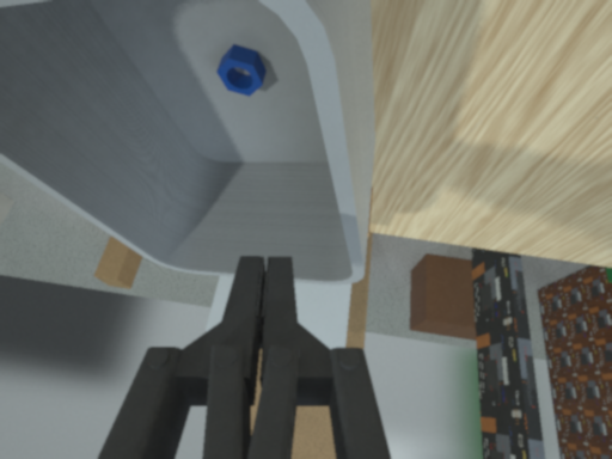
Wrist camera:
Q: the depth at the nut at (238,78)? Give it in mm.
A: Around 178 millimetres
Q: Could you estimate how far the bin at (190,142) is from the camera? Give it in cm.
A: Around 23.8 centimetres
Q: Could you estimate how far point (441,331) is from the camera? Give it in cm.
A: Around 217.7 centimetres
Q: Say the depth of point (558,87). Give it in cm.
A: Around 16.4 centimetres
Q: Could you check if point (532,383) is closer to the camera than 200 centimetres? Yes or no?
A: Yes
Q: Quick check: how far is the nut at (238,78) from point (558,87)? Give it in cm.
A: Around 15.0 centimetres
